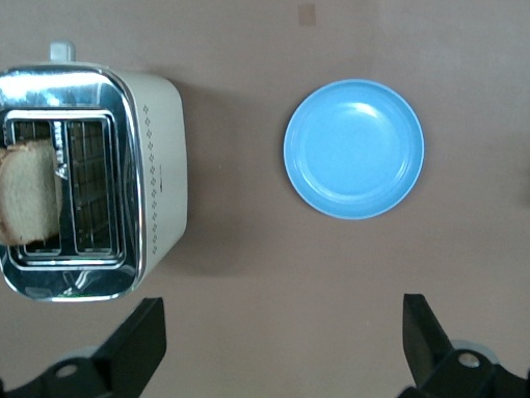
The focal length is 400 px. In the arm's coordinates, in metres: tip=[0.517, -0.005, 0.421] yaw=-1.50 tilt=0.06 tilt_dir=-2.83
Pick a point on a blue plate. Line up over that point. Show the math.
Blue plate: pixel (353, 143)
Going straight down, the gripper lands at: (301, 154)
Error right in the image ≈ 0.076 m
Error up in the image ≈ 0.014 m
Image right, in the arm's axes = (cos(yaw), sin(yaw)) = (cos(-1.50), sin(-1.50)) = (0.071, -0.997)
Image up, in the arm's axes = (-sin(yaw), cos(yaw)) = (0.997, 0.071)
Move = error right × image right + error up × image up = 0.076 × (0.071, -0.997) + 0.014 × (0.997, 0.071) = (0.019, -0.075) m
Goal = tip + move = (0.517, -0.005) + (0.019, -0.075) = (0.536, -0.080) m
Distance to move = √(0.019² + (-0.075)²) = 0.077 m
Already lined up (within 0.02 m)? 0.077 ≥ 0.02, so no
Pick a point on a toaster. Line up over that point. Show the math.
Toaster: pixel (113, 125)
Going straight down, the gripper lands at: (301, 154)
Error right in the image ≈ -0.183 m
Error up in the image ≈ 0.058 m
Image right, in the arm's axes = (cos(yaw), sin(yaw)) = (cos(-1.50), sin(-1.50)) = (0.071, -0.997)
Image up, in the arm's axes = (-sin(yaw), cos(yaw)) = (0.997, 0.071)
Move = error right × image right + error up × image up = -0.183 × (0.071, -0.997) + 0.058 × (0.997, 0.071) = (0.045, 0.187) m
Goal = tip + move = (0.517, -0.005) + (0.045, 0.187) = (0.562, 0.182) m
Distance to move = √(0.045² + 0.187²) = 0.192 m
Already lined up (within 0.02 m)? 0.192 ≥ 0.02, so no
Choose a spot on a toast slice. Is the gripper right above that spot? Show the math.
Toast slice: pixel (19, 182)
Going straight down, the gripper lands at: (301, 154)
Error right in the image ≈ -0.266 m
Error up in the image ≈ 0.007 m (measured parallel to the ground, though from here the point appears below the landing spot)
Image right, in the arm's axes = (cos(yaw), sin(yaw)) = (cos(-1.50), sin(-1.50)) = (0.071, -0.997)
Image up, in the arm's axes = (-sin(yaw), cos(yaw)) = (0.997, 0.071)
Move = error right × image right + error up × image up = -0.266 × (0.071, -0.997) + 0.007 × (0.997, 0.071) = (-0.012, 0.266) m
Goal = tip + move = (0.517, -0.005) + (-0.012, 0.266) = (0.505, 0.261) m
Distance to move = √((-0.012)² + 0.266²) = 0.266 m
Lined up (within 0.02 m)? 0.266 ≥ 0.02, so no
